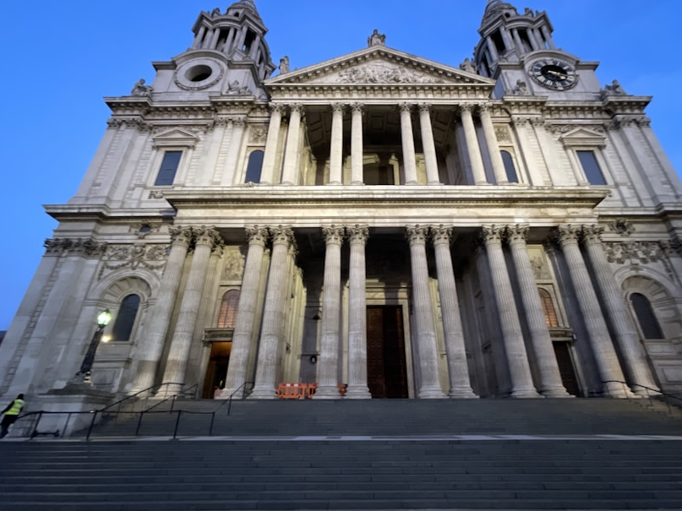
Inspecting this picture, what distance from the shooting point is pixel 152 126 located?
27416 millimetres

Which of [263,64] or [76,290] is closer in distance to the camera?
[76,290]

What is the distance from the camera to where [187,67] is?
31.5 m

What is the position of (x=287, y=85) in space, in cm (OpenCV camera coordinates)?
(-348, -1139, 2496)

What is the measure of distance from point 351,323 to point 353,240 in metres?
4.39

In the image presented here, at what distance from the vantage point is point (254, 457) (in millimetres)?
9168

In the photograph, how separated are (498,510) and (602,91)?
106ft

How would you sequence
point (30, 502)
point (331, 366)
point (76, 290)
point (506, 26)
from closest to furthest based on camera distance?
1. point (30, 502)
2. point (331, 366)
3. point (76, 290)
4. point (506, 26)

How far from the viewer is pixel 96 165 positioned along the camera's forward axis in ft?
82.1

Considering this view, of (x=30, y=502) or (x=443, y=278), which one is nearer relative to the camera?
(x=30, y=502)

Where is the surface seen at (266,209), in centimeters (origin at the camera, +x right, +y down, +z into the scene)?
(-395, -256, 2054)

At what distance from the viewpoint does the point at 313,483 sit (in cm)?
792

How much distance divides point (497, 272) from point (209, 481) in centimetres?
1533

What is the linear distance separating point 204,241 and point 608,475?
60.6ft

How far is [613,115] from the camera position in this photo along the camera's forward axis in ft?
85.1

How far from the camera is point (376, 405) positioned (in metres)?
14.4

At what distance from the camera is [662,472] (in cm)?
777

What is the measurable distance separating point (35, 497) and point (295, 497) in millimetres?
5174

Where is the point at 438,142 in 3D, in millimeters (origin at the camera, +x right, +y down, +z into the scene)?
(7632, -8881, 28584)

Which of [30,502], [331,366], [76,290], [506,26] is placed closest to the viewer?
[30,502]

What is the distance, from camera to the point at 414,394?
21567 mm

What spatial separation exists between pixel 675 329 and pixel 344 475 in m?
21.0
